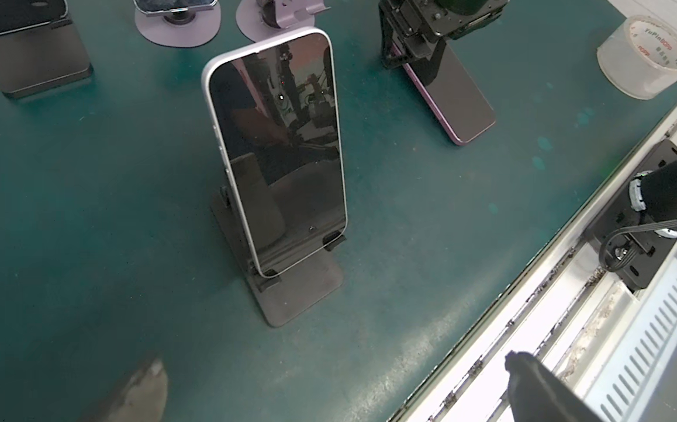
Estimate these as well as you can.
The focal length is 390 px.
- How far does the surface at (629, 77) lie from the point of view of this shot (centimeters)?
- 48.3cm
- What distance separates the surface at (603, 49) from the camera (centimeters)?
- 50.5cm
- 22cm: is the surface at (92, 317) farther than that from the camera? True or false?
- true
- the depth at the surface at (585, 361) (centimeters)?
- 36.5cm
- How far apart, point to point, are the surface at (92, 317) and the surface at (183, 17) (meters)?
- 0.268m
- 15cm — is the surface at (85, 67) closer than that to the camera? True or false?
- false
